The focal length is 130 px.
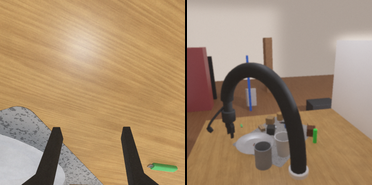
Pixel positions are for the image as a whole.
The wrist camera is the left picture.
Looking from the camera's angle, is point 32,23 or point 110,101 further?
point 110,101

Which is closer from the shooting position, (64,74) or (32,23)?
(32,23)

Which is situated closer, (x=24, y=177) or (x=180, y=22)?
(x=180, y=22)

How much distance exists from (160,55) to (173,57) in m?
0.011

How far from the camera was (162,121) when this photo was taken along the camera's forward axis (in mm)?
137

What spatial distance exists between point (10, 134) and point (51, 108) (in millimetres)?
67

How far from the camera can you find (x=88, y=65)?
98mm

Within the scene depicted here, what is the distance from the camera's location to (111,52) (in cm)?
9.2

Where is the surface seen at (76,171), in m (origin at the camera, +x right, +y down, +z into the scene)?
(-0.026, 0.129, 0.214)

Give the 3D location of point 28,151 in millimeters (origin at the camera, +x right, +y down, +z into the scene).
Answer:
(-72, 66, 150)

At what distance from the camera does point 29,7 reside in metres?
0.077

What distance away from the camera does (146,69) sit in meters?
0.099

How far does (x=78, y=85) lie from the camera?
11.0 centimetres

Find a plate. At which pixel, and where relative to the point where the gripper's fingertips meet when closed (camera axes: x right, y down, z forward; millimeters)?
(7, 160), offset (-115, 56, 65)

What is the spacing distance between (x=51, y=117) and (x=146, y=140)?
0.117 metres

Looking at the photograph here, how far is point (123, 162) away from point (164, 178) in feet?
0.346

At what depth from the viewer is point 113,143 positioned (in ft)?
0.536

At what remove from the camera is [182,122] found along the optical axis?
0.138 meters

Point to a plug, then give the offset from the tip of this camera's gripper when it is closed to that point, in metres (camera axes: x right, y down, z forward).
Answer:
(162, 167), offset (0.107, 0.077, 0.076)
